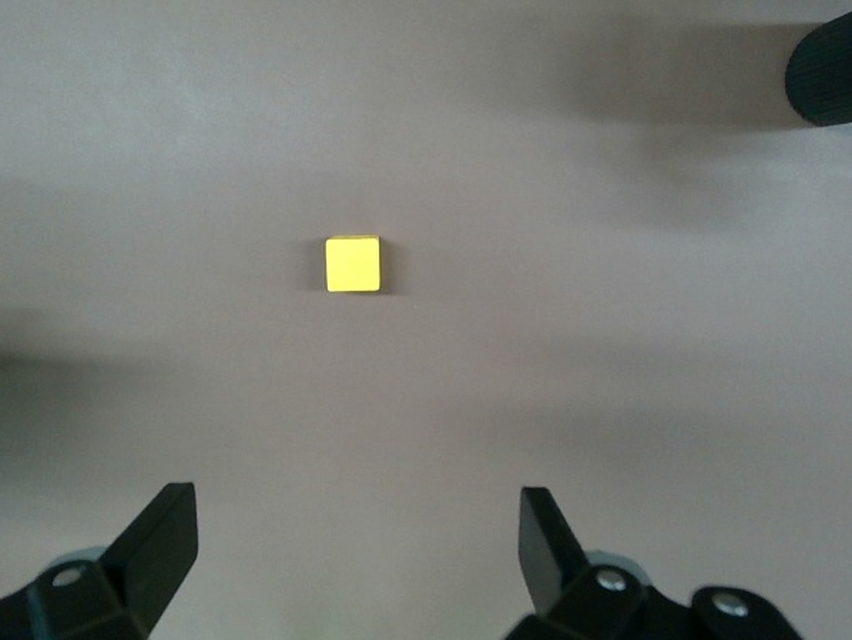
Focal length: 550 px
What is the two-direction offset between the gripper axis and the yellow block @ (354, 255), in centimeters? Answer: It's 2.8 cm to the left and 6.0 cm up.
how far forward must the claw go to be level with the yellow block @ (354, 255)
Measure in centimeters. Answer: Looks like 36.2 cm.
